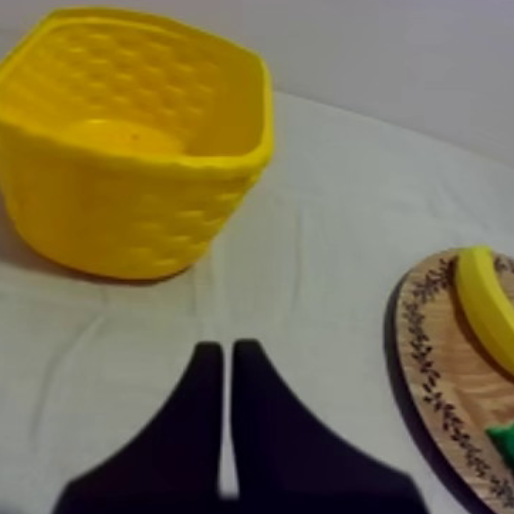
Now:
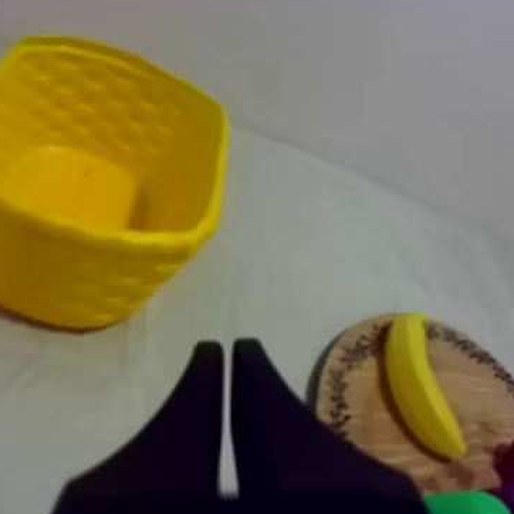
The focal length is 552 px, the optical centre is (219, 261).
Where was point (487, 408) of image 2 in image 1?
out of view
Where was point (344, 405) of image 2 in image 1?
[424, 336]
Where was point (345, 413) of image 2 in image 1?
[426, 344]
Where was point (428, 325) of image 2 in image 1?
[494, 257]
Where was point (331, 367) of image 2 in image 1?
[405, 300]
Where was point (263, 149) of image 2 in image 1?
[303, 110]
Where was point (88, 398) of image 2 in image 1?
[160, 347]
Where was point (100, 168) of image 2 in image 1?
[145, 134]
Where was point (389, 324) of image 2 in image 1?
[456, 258]
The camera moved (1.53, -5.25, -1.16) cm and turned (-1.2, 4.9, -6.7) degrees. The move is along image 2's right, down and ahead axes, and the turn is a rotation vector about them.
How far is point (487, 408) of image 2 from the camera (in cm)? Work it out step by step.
Same point in image 1: out of view, so can't triangulate
Estimated depth ≈ 51.3 cm
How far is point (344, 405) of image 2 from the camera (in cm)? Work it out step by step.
Same point in image 1: (424, 336)
Lens distortion: too large to triangulate
Estimated depth ≈ 43.4 cm
